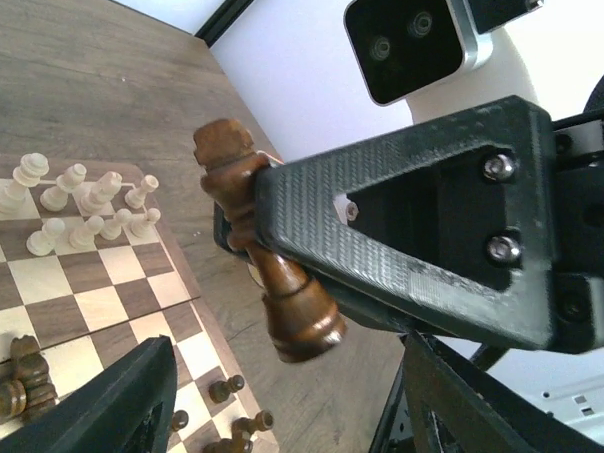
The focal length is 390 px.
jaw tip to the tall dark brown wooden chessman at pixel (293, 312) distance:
2 cm
